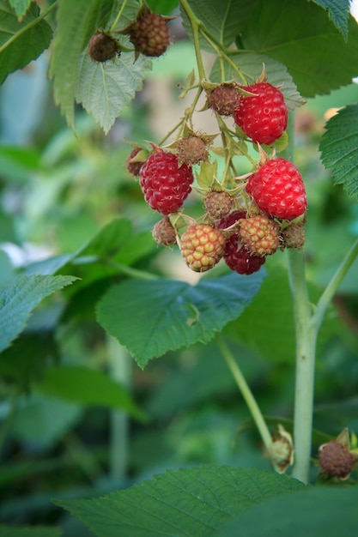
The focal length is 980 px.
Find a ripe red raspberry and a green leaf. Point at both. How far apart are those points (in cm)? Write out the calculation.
Ripe red raspberry: at (165, 182), depth ≈ 34.2 cm
Green leaf: at (180, 503), depth ≈ 32.7 cm
Gap across the image ≈ 10.8 cm
Depth gap = 34.2 - 32.7 = 1.5 cm
Straight-line distance = √(gap across the image² + depth gap²) = √(10.8² + 1.5²) = 10.9 cm
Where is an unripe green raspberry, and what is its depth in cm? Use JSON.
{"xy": [202, 246], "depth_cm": 33.6}
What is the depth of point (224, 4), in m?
0.352
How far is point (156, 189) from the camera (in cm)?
34.4
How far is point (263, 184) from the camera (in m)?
0.332
